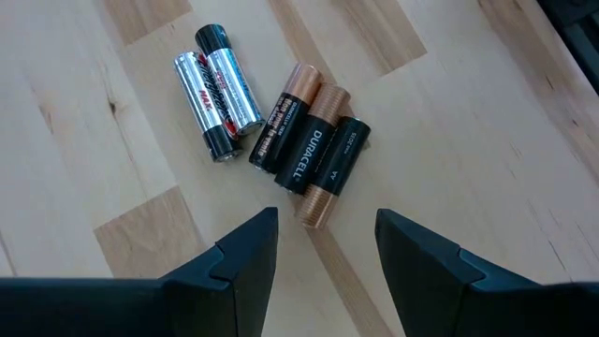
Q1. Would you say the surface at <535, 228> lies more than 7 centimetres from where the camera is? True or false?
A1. True.

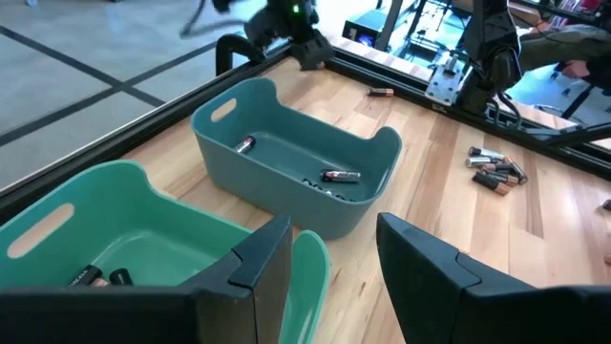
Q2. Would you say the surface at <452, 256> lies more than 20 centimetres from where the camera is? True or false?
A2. False.

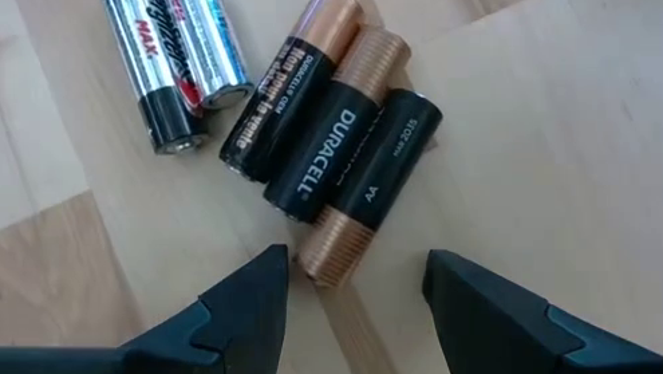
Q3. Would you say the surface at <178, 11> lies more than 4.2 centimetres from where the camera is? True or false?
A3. True.

